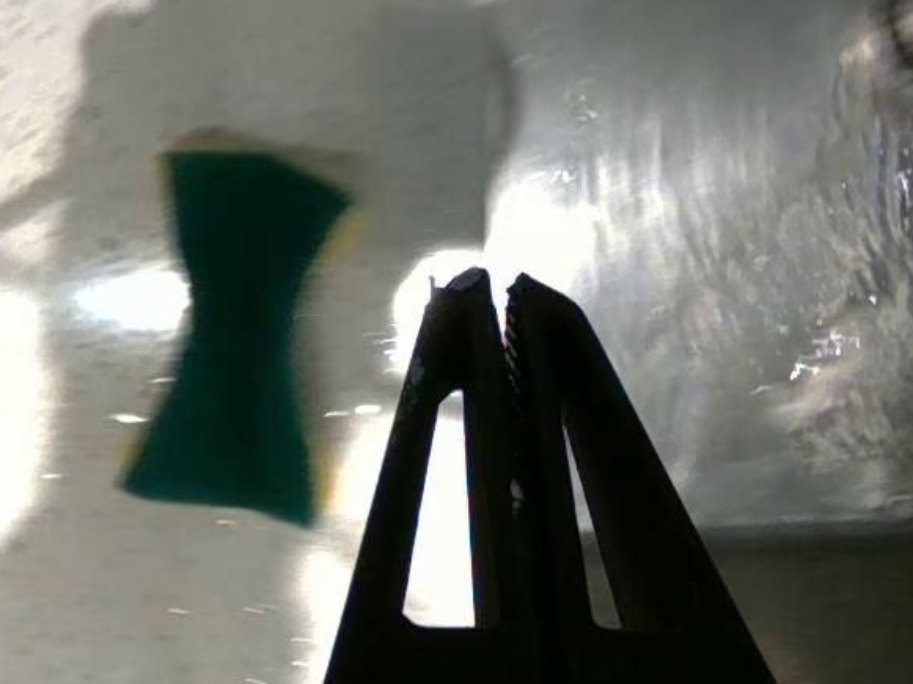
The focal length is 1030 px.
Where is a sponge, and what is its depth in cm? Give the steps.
Position in the image: (219, 455)
Edges: (218, 505), (264, 151)
Apparent size = √((264 - 218)² + (505 - 151)²) = 357 px
Actual size ≈ 10.0 cm
Depth = focal length × actual size / apparent size = 1030 × 10.0 / 357 = 28.9 cm
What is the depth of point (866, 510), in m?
0.51
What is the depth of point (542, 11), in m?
0.44
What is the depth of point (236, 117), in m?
0.28
